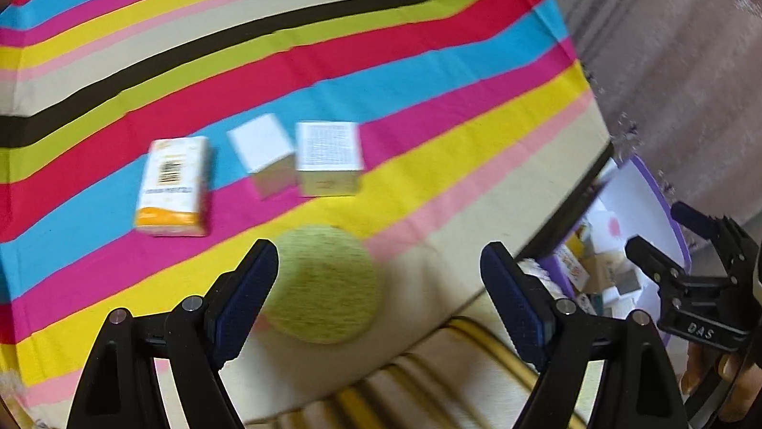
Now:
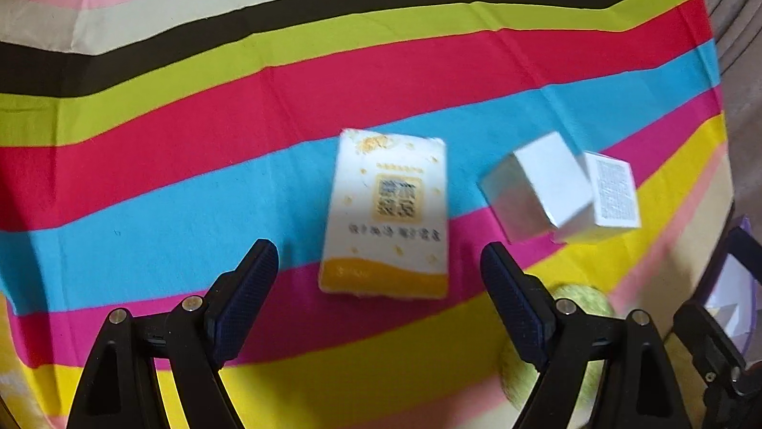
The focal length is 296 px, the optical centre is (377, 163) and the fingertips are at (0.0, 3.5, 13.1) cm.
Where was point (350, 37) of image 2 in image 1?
[178, 81]
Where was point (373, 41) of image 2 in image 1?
[192, 80]
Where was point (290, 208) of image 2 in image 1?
[135, 193]
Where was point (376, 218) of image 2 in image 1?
[157, 184]
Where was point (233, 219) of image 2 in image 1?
[109, 206]
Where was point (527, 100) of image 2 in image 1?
[297, 96]
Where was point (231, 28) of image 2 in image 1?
[111, 87]
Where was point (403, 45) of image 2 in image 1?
[213, 79]
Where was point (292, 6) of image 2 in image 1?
[148, 65]
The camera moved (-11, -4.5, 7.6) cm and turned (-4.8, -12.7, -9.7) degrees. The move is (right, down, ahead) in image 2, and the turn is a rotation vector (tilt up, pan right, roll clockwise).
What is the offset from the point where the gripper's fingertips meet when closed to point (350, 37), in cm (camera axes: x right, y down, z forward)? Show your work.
Match in image 1: (178, 81)
Lens distortion: too large to triangulate
Estimated depth: about 20.0 cm
Right of the camera: about -2.0 cm
Down from the camera: about -9.2 cm
Offset = (right, down, depth) - fingertips = (-2.0, -9.2, 20.0) - (0.0, 3.5, 13.1) = (-2.0, -12.7, 6.9) cm
Is that point where the fingertips would close? no
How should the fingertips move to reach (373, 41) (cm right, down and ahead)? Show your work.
Match in image 1: (192, 80)
Lens distortion: too large to triangulate
Estimated depth: about 20.1 cm
Right of the camera: about -0.3 cm
Down from the camera: about -8.9 cm
Offset = (right, down, depth) - fingertips = (-0.3, -8.9, 20.1) - (0.0, 3.5, 13.1) = (-0.3, -12.4, 7.0) cm
Is that point where the fingertips would close? no
